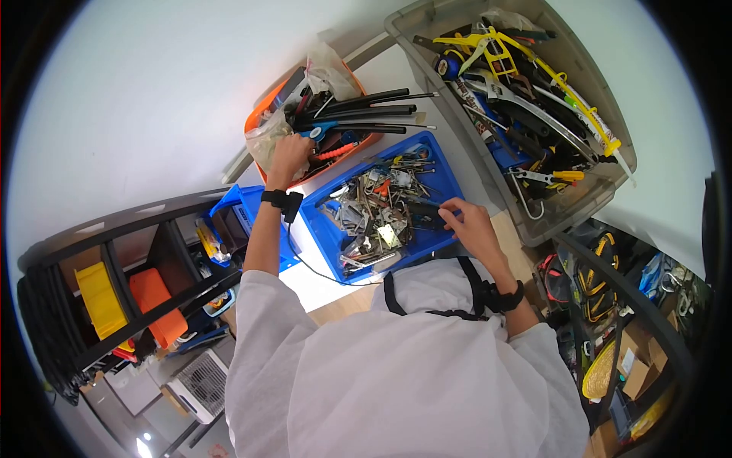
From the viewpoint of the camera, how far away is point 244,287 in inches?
14.54

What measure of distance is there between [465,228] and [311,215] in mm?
477

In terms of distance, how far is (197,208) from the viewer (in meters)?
0.92

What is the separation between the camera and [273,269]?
41.5 cm

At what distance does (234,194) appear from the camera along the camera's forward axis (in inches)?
26.31

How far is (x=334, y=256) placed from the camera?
0.73m

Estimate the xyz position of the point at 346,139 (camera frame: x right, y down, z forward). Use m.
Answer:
(-0.039, -0.219, 0.529)

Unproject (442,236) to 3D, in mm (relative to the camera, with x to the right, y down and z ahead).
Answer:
(228, 15, 652)

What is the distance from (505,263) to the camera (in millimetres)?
347

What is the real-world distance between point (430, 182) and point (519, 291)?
39.0 centimetres

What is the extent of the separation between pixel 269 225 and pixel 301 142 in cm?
19.2

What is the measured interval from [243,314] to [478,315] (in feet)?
1.42

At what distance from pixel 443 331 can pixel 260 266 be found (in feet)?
1.09

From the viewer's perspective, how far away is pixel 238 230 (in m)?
0.72

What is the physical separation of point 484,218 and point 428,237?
31.2 cm

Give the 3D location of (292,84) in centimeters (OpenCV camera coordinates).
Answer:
(-18.4, -38.2, 50.4)

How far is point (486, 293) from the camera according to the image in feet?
1.26

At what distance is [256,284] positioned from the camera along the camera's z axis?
0.37 metres
